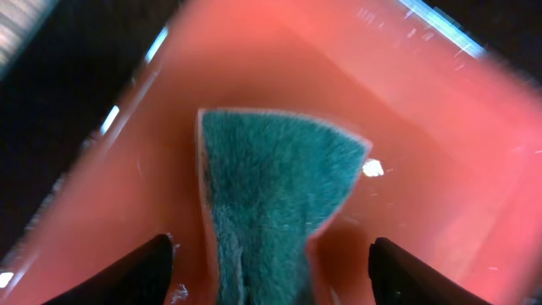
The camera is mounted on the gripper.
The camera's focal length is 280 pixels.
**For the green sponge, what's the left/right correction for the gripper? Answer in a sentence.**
For the fingers to line up with the green sponge, the hand should shift 0.3 cm to the left.

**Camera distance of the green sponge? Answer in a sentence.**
The z-distance from the camera to the green sponge is 8.1 cm.

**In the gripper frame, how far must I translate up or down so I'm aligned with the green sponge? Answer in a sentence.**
In the end effector frame, the vertical misalignment between the approach axis and the green sponge is 2.8 cm up.

